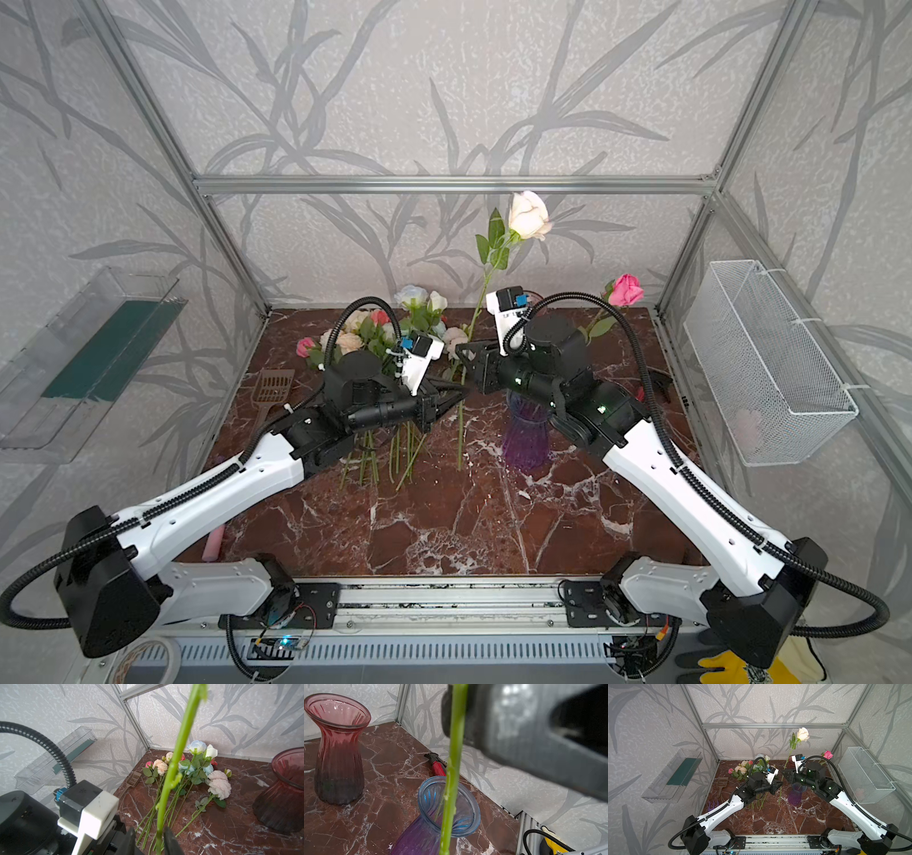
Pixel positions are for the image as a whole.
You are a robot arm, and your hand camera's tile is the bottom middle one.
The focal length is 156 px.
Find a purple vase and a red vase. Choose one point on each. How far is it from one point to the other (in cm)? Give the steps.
Purple vase: at (414, 852), depth ≈ 27.6 cm
Red vase: at (338, 756), depth ≈ 30.5 cm
Gap across the image ≈ 22.6 cm
Depth gap = 30.5 − 27.6 = 2.9 cm
Total distance = √(gap across the image² + depth gap²) = √(22.6² + 2.9²) = 22.8 cm
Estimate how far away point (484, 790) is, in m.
0.74
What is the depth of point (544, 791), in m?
0.62
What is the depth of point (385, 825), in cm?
39.9
